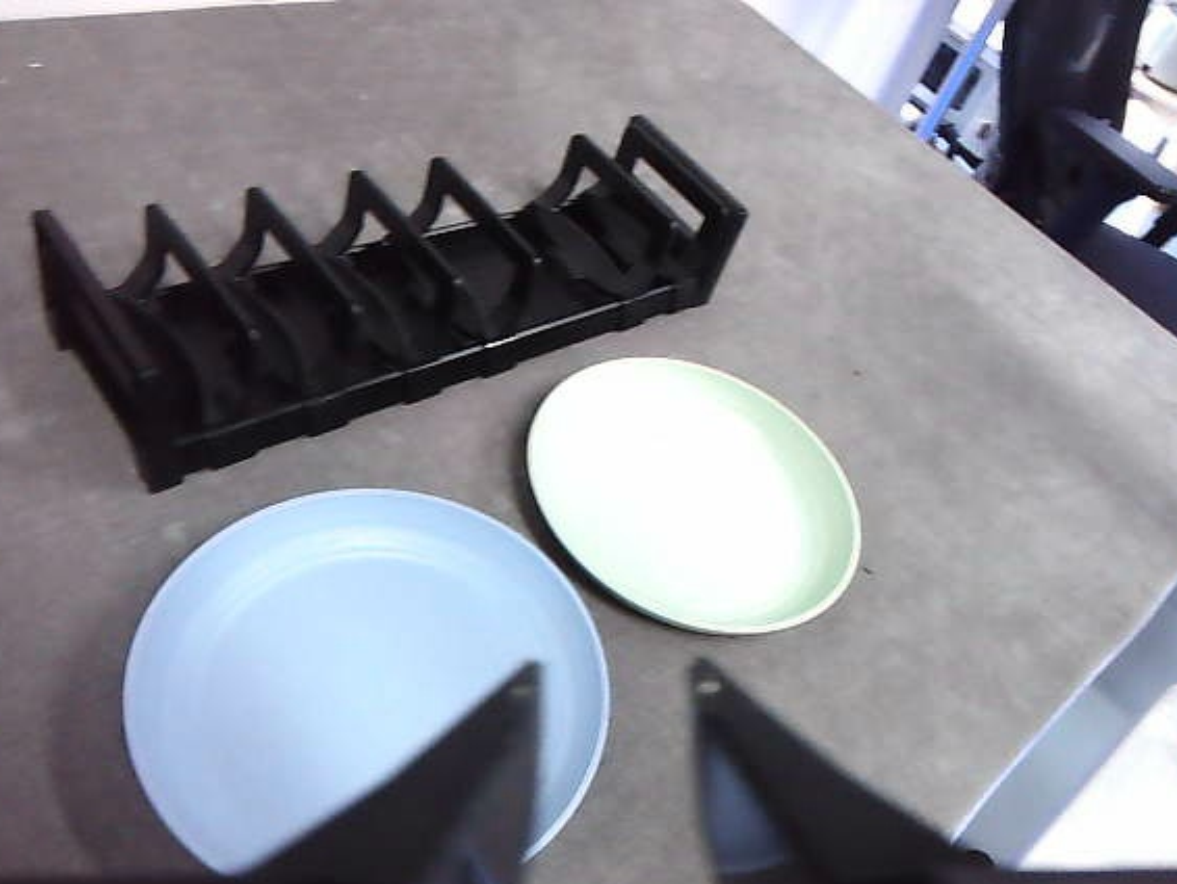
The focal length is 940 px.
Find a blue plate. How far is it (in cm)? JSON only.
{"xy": [344, 622], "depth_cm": 43.6}
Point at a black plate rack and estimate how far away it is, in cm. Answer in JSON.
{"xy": [229, 362], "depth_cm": 48.9}
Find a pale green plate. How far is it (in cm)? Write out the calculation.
Pixel: (681, 483)
Edges: (554, 391), (833, 600)
Size in the image = sqrt((833 - 554)^2 + (600 - 391)^2) = 349 px
True size: about 19.9 cm
Depth = focal length * true size / size in the image = 940 * 19.9 / 349 = 53.6 cm
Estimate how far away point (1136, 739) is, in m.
0.549
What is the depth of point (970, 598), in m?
0.578
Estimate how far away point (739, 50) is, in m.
1.002
